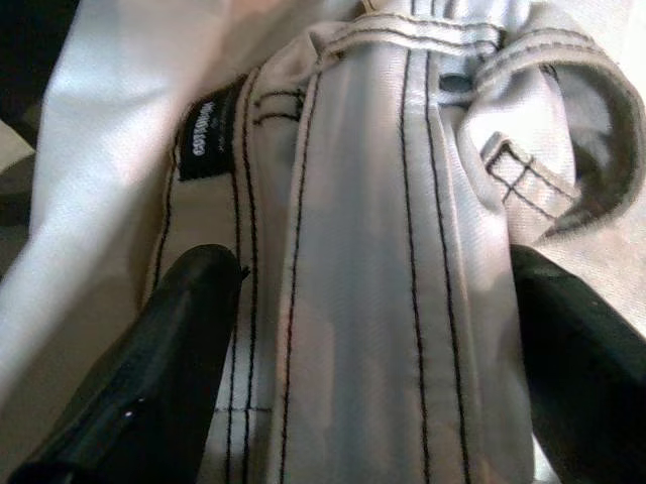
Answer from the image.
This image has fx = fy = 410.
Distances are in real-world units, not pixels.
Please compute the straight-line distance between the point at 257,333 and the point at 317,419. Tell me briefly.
approx 28 millimetres

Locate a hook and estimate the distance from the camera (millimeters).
I can't spot any hook.

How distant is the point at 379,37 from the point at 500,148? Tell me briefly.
approx 36 millimetres

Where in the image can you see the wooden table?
I can't see the wooden table here.

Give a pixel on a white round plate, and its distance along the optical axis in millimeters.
There isn't a white round plate in this view.

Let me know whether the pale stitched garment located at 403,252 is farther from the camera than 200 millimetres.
No

